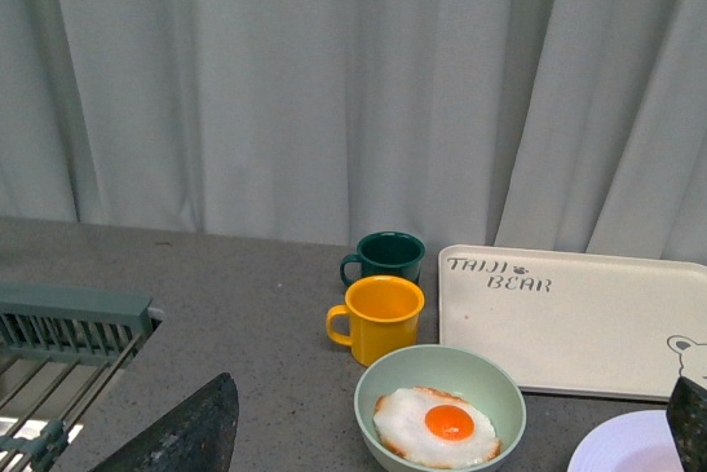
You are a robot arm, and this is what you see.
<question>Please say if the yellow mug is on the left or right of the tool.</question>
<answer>I'm going with left.</answer>
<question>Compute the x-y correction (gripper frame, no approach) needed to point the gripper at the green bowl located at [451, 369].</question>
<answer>Move the gripper 3.6 cm to the right and 22.1 cm down.</answer>
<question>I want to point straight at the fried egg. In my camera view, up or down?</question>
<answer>Looks like down.</answer>
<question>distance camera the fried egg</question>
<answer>42.5 cm from the camera.</answer>
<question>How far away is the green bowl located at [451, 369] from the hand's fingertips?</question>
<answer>Around 36.8 cm to the green bowl.</answer>
